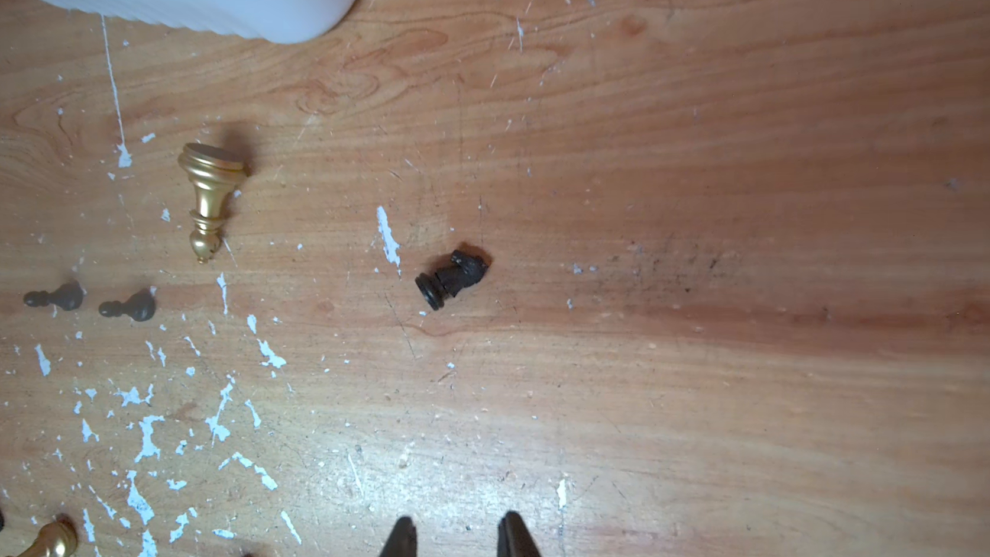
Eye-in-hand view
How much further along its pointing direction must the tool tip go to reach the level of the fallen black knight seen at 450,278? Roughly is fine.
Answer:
10 cm
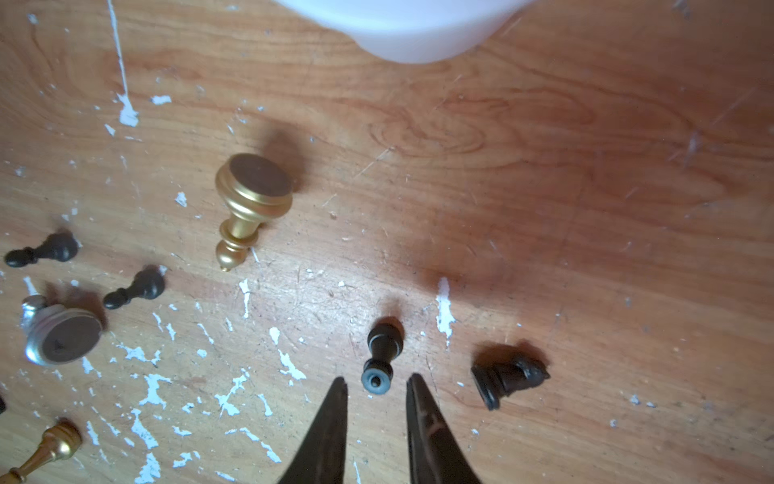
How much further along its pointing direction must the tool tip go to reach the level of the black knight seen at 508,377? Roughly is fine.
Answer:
2 cm
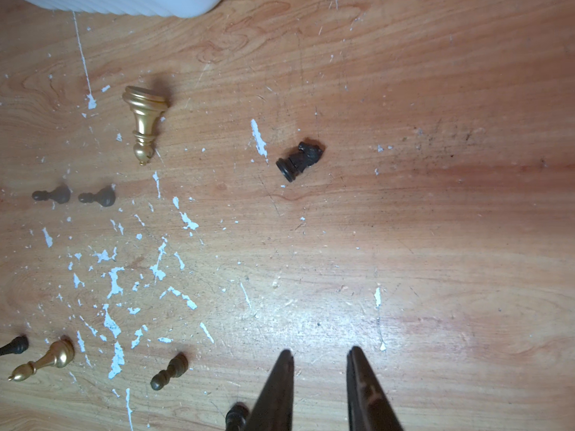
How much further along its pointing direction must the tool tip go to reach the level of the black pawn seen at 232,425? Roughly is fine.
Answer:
5 cm
